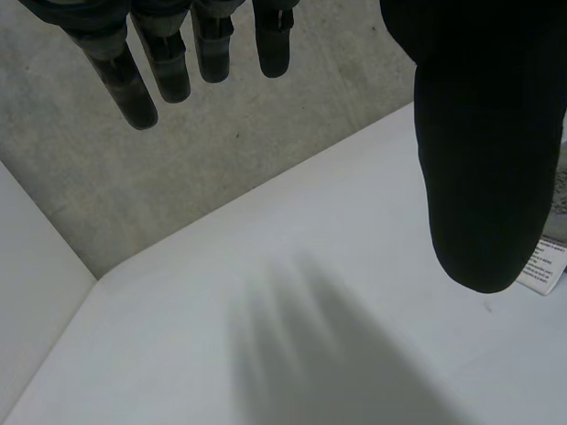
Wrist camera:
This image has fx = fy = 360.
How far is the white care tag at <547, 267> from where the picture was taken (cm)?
Around 18.8 cm.
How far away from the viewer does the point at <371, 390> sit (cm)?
17.7 cm or so.
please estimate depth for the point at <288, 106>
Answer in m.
Around 0.655 m.
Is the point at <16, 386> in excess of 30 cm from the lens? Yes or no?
Yes.
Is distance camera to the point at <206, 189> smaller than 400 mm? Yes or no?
No.
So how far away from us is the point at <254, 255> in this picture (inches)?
Maybe 15.7 in.
